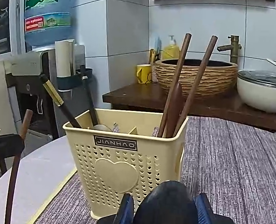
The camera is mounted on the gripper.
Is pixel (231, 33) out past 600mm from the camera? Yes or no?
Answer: Yes.
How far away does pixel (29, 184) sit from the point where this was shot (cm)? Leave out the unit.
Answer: 38.7
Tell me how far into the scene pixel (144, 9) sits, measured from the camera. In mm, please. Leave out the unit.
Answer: 1225
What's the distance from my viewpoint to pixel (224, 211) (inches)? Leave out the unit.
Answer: 11.3
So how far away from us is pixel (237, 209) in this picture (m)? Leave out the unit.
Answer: 0.285
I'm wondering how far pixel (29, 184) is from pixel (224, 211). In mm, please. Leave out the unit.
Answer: 374
